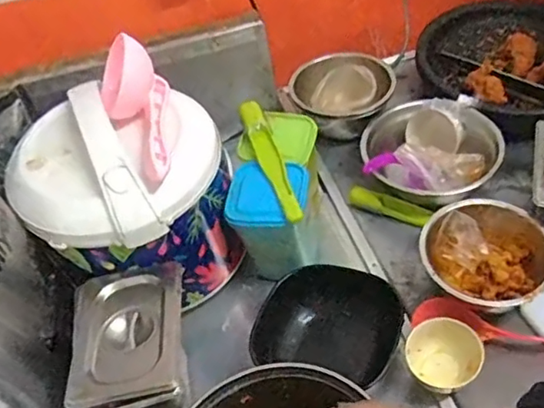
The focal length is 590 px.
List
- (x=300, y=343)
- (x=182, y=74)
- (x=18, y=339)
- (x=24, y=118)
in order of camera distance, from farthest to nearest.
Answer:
1. (x=182, y=74)
2. (x=24, y=118)
3. (x=300, y=343)
4. (x=18, y=339)

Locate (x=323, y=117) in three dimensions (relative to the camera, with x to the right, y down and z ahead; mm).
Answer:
(87, -138, 965)

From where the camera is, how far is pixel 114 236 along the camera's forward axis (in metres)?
0.68

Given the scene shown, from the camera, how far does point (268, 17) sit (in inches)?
50.87

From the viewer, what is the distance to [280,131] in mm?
805

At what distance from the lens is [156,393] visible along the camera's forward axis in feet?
1.96

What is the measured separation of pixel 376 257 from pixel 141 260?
32.4 centimetres

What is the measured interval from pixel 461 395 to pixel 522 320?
0.417 ft

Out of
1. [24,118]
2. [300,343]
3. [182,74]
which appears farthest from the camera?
[182,74]

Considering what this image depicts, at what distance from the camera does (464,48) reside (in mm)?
1072

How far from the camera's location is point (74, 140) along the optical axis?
766 mm

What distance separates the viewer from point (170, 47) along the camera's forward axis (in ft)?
3.02

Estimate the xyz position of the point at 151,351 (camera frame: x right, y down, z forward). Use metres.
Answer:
(-0.128, 0.161, 0.646)

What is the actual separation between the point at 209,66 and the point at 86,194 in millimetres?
379

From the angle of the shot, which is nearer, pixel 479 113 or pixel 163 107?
pixel 163 107

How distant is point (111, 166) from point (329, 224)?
0.34 m

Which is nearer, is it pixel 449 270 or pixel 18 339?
pixel 18 339

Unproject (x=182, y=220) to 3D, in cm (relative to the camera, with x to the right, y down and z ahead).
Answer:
(-10.4, 2.3, 72.5)

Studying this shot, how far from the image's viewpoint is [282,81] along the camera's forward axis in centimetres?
140.2

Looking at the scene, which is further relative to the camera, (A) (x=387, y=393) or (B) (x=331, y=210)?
(B) (x=331, y=210)

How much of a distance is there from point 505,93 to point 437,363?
0.50 meters

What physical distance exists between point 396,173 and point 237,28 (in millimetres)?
325

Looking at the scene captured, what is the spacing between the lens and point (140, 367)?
2.054 feet
